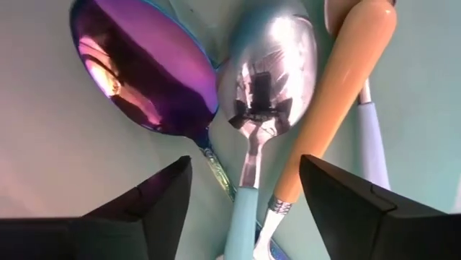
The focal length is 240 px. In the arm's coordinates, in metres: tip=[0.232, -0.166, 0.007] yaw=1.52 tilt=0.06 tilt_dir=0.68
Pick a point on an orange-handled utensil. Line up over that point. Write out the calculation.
Orange-handled utensil: pixel (338, 86)
Spot straight below the gripper: (251, 169)
Error right in the image ~ 0.035 m
Error up in the image ~ 0.038 m
Image right, in the arm's axes = (cos(yaw), sin(yaw)) = (cos(1.52), sin(1.52)) = (0.051, 0.999)
Image up, in the arm's axes = (-sin(yaw), cos(yaw)) = (-0.999, 0.051)
Move = error right * image right + error up * image up = 0.035 * (0.051, 0.999) + 0.038 * (-0.999, 0.051) = (-0.036, 0.037) m
Target = tip + move = (0.232, -0.166) + (-0.036, 0.037) = (0.196, -0.129) m
Length of the move = sqrt((-0.036)**2 + 0.037**2) = 0.052 m
Lined up already (within 0.02 m)? 0.052 >= 0.02, so no
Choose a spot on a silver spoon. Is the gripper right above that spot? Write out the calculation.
Silver spoon: pixel (263, 79)
Spot straight below the gripper: (251, 169)
Error right in the image ~ 0.002 m
Error up in the image ~ 0.042 m
Image right, in the arm's axes = (cos(yaw), sin(yaw)) = (cos(1.52), sin(1.52)) = (0.051, 0.999)
Image up, in the arm's axes = (-sin(yaw), cos(yaw)) = (-0.999, 0.051)
Move = error right * image right + error up * image up = 0.002 * (0.051, 0.999) + 0.042 * (-0.999, 0.051) = (-0.042, 0.004) m
Target = tip + move = (0.232, -0.166) + (-0.042, 0.004) = (0.190, -0.162) m
Length of the move = sqrt((-0.042)**2 + 0.004**2) = 0.042 m
Lined up (within 0.02 m)? 0.042 >= 0.02, so no
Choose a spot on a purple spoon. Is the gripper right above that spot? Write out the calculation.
Purple spoon: pixel (144, 72)
Spot straight below the gripper: (251, 169)
Error right in the image ~ -0.043 m
Error up in the image ~ 0.045 m
Image right, in the arm's axes = (cos(yaw), sin(yaw)) = (cos(1.52), sin(1.52)) = (0.051, 0.999)
Image up, in the arm's axes = (-sin(yaw), cos(yaw)) = (-0.999, 0.051)
Move = error right * image right + error up * image up = -0.043 * (0.051, 0.999) + 0.045 * (-0.999, 0.051) = (-0.047, -0.041) m
Target = tip + move = (0.232, -0.166) + (-0.047, -0.041) = (0.185, -0.207) m
Length of the move = sqrt((-0.047)**2 + (-0.041)**2) = 0.062 m
Lined up (within 0.02 m)? 0.062 >= 0.02, so no
